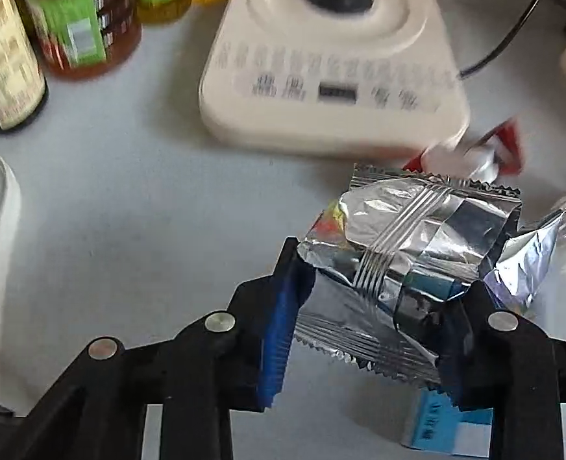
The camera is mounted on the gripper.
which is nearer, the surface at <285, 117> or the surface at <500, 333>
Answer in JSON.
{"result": "surface at <500, 333>"}
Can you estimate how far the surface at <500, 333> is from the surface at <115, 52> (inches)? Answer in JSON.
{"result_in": 11.3}
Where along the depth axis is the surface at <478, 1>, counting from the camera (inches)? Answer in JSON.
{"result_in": 12.9}
